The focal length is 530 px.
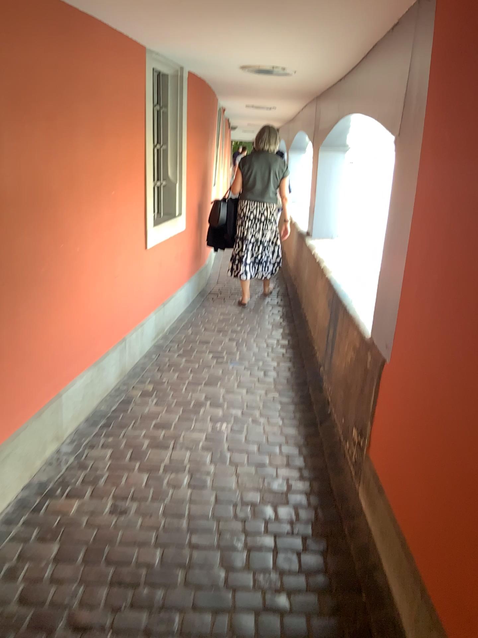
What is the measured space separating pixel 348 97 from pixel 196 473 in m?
2.44

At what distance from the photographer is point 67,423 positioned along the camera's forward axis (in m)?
2.69

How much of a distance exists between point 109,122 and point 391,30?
146 centimetres

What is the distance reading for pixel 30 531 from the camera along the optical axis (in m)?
2.02

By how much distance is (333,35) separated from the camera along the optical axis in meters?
2.53

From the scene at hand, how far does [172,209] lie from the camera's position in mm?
4273

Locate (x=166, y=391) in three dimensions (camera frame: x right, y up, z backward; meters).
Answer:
(-0.44, -0.49, -3.26)

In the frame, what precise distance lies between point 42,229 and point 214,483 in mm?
1333

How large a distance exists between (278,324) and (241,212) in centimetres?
111

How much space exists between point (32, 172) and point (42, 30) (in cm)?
55

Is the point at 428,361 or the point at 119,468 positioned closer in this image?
the point at 428,361

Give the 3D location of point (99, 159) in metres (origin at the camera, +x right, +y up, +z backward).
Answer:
(-0.72, 0.79, -2.77)

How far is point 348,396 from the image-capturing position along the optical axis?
2580mm

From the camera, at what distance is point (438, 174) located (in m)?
1.59

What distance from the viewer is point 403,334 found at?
1895 mm

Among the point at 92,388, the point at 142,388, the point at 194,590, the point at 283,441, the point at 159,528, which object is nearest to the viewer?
the point at 194,590

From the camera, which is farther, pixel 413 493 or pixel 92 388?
pixel 92 388

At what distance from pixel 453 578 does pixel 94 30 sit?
2620 mm

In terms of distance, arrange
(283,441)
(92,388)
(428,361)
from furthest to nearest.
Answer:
(92,388) > (283,441) > (428,361)

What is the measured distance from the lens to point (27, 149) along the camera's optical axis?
207cm

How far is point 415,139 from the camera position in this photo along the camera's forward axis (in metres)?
1.92

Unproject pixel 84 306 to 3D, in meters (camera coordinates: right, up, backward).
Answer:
(-0.80, 0.03, -2.77)

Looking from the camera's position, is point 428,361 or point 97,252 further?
point 97,252
